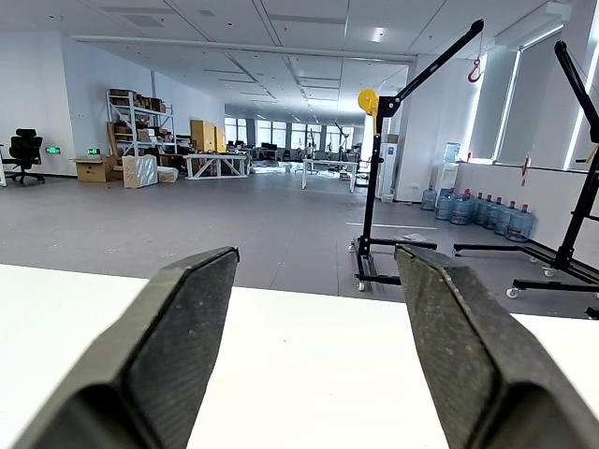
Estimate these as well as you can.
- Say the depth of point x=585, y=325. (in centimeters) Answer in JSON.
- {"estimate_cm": 43.2}
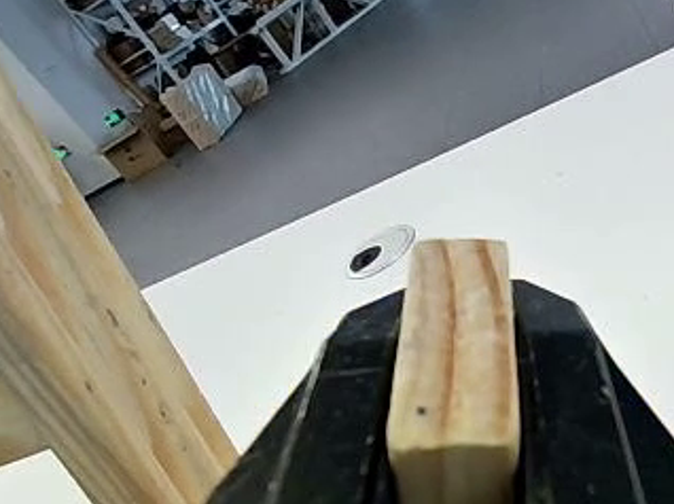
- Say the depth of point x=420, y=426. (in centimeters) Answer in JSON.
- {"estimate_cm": 6.2}
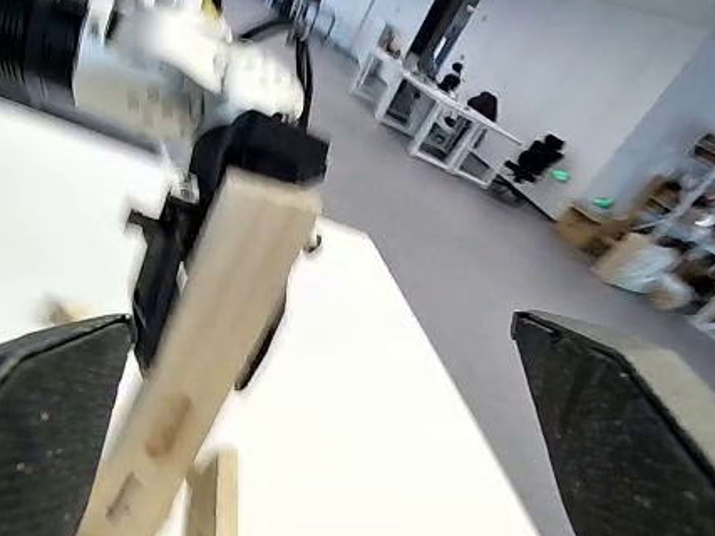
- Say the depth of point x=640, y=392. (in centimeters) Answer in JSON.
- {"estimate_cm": 6.7}
